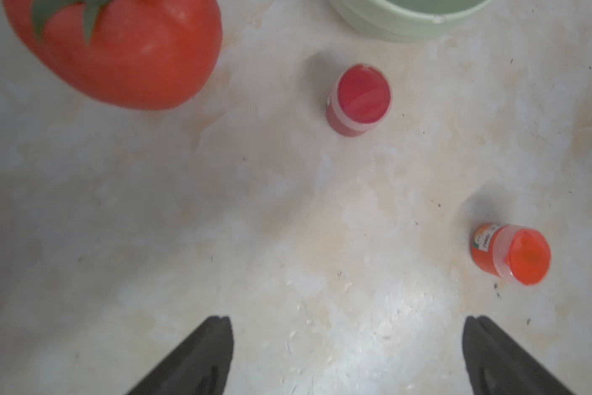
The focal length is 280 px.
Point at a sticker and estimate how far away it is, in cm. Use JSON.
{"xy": [482, 239], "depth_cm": 18.4}
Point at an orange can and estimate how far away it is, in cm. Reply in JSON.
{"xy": [510, 250], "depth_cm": 16.5}
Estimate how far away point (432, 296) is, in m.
0.18
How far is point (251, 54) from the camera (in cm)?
17.1
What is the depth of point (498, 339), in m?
0.08
